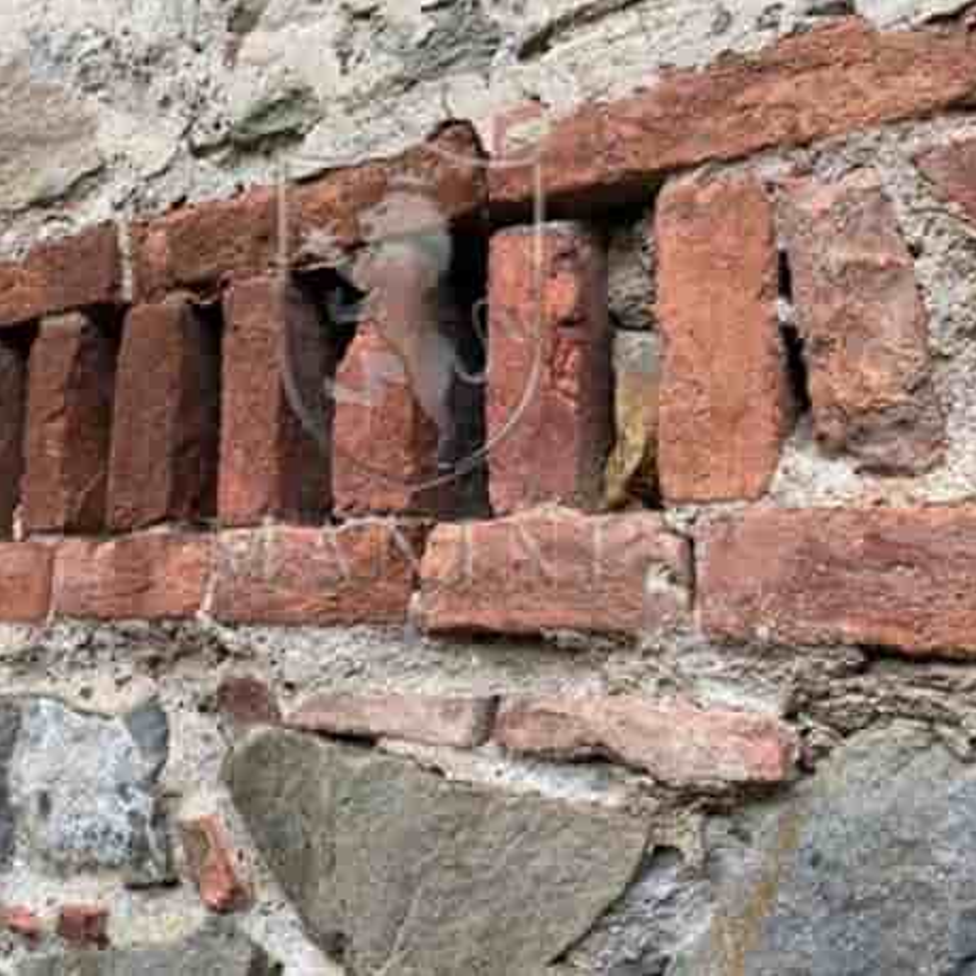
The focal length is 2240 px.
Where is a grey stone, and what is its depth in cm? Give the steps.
Position in the image: (426, 857)
Opposite edges: (234, 802), (609, 904)
Apparent span = sqrt((609 - 234)^2 + (904 - 802)^2) = 389 px
Actual span ≈ 15.9 cm
Depth = focal length * actual span / apparent span = 2240 * 15.9 / 389 = 91.6 cm
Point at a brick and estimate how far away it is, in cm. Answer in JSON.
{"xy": [823, 86], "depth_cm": 85.5}
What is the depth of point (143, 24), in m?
1.154
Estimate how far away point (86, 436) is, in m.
1.131
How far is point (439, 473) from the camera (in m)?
0.971
